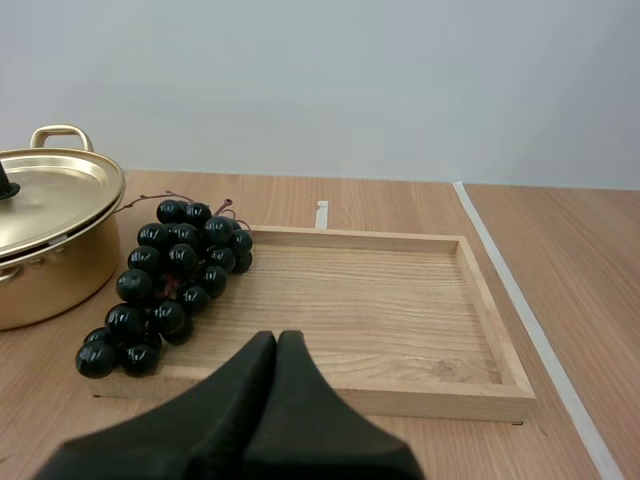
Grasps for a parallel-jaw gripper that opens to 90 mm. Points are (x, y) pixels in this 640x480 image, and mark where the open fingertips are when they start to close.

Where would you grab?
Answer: [[463, 318], [510, 324]]

